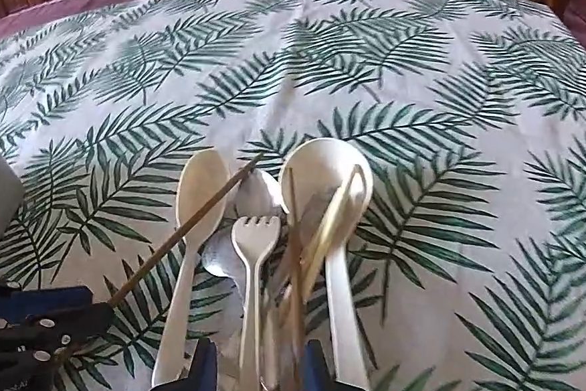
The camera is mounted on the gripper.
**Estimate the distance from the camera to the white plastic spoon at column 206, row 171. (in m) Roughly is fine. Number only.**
0.26

